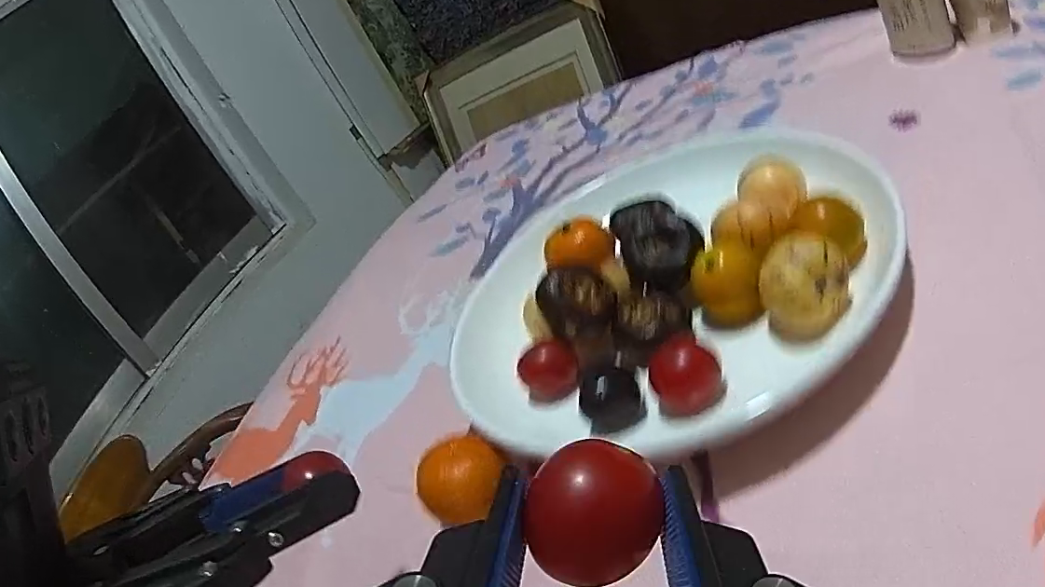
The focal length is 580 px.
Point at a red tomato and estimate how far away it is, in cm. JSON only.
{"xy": [591, 516], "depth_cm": 10.9}
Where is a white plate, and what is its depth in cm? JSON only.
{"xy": [700, 171], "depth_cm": 37.9}
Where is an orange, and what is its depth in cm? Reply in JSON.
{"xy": [461, 466], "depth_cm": 25.0}
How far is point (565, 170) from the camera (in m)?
0.557
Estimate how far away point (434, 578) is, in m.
0.080
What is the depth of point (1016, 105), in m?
0.298
